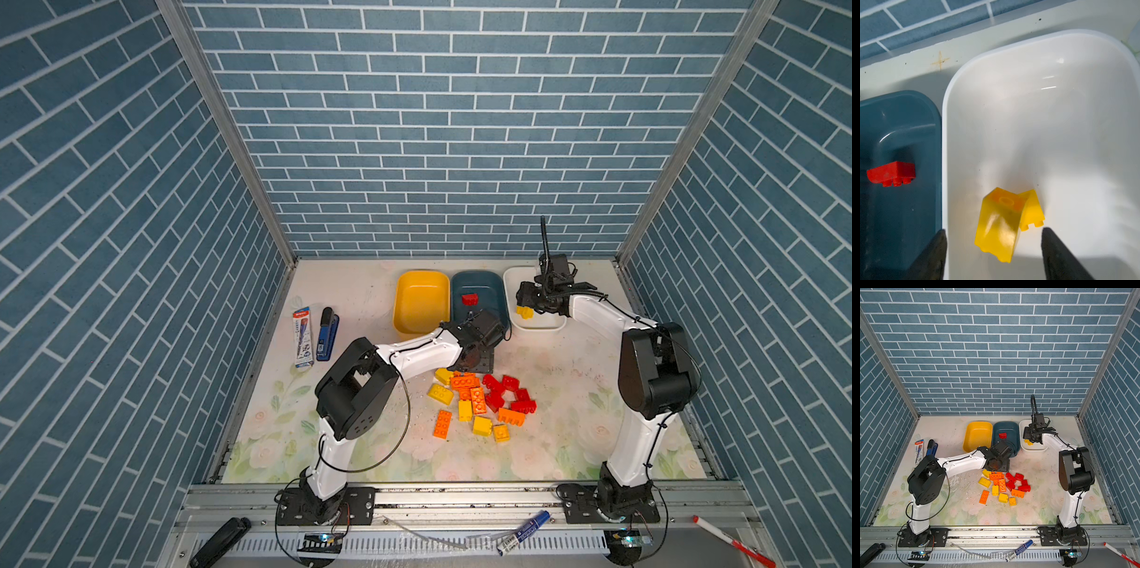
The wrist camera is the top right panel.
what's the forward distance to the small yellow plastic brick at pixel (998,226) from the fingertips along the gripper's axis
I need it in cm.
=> Looks like 2.6 centimetres.
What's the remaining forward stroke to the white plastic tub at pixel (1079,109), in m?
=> Close to 0.118 metres.
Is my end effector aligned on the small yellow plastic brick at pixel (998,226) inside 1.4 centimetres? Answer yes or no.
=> No.
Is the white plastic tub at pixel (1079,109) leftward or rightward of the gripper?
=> Should be right.
